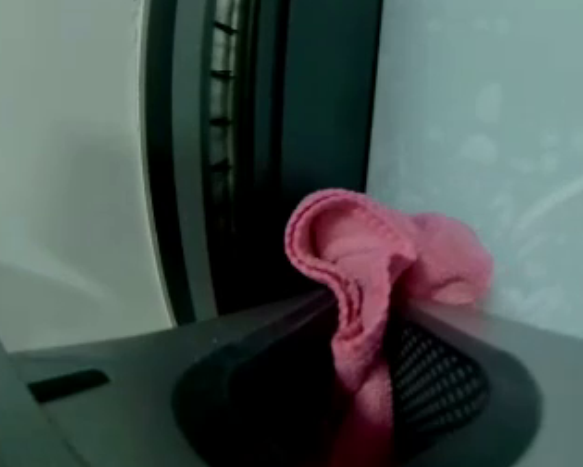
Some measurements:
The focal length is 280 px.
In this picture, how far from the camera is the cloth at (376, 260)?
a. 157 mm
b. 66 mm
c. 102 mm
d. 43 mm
c

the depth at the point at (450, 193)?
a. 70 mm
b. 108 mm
b

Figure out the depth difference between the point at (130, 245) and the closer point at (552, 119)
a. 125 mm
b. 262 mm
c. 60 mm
a

